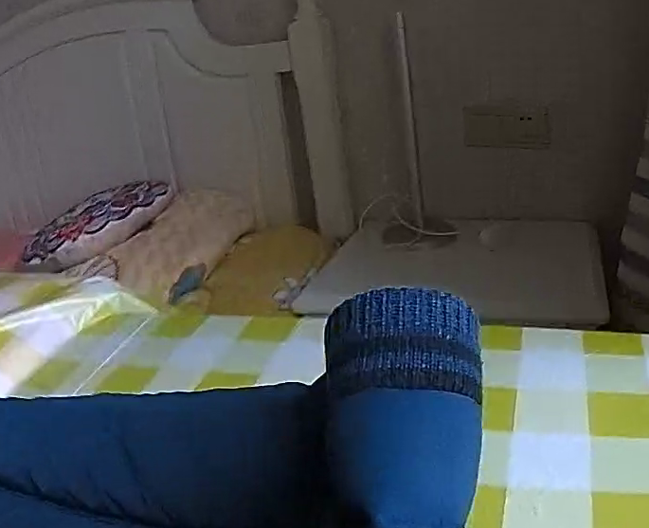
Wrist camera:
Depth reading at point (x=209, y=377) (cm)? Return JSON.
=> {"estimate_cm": 53.4}
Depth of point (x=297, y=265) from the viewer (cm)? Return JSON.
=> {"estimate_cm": 115.2}
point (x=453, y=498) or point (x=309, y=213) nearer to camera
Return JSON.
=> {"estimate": "point (x=453, y=498)"}
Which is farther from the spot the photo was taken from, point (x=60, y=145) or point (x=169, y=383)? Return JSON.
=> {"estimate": "point (x=60, y=145)"}
